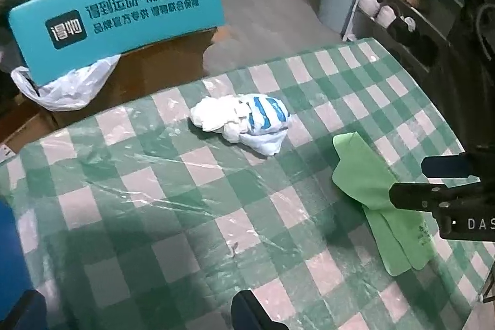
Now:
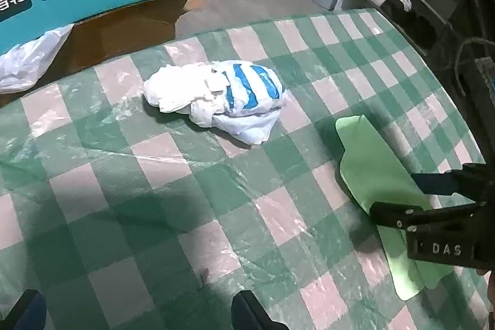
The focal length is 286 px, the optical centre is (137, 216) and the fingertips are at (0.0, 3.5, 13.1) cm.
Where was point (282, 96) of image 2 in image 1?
[288, 119]
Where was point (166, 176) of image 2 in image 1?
[206, 177]
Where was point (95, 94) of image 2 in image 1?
[153, 116]
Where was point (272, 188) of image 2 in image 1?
[283, 187]
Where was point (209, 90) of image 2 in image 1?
[237, 115]
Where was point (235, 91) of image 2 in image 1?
[255, 117]
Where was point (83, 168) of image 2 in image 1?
[145, 169]
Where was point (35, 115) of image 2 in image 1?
[107, 129]
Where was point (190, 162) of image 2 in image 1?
[223, 167]
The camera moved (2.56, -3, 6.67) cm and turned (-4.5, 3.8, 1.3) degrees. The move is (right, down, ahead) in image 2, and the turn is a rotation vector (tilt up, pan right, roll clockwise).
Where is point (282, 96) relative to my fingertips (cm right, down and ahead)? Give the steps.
In image 1: (288, 119)
Lens distortion: too large to triangulate
Depth by eye ≈ 15.2 cm
Right of the camera ≈ 9.2 cm
Down from the camera ≈ -7.6 cm
From the fingertips = (right, down, depth) − fingertips = (9.2, -7.6, 15.2) − (0.0, 3.5, 13.1) = (9.2, -11.1, 2.1) cm
Between the fingers? no
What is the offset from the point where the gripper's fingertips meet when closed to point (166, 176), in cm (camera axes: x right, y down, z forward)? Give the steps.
In image 1: (206, 177)
Lens distortion: small
Without the rotation = (206, 177) rotated by (4.5, -3.8, -1.3) degrees = (186, 153)
Shift in y = 153 − 176 = -23 px
Pixels from centre = 153 − 216 = -63 px
Depth = (focal length × move down − pixels from centre × move ahead) / shift = (286 × (-3) − (-63) × 6.67) / (-23) = (-858 − (-420.21)) / (-23) = -437.79 / (-23) = 19.0 cm
Right of the camera = (x − centre x) × depth / focal length = (166 − 137) × 19.0 / 286 = 1.9 cm
Down from the camera = (y − centre y) × depth / focal length = (176 − 216) × 19.0 / 286 = -2.7 cm
From the fingertips = (right, down, depth) − fingertips = (1.9, -2.7, 19.0) − (0.0, 3.5, 13.1) = (1.9, -6.2, 5.9) cm
Between the fingers? no
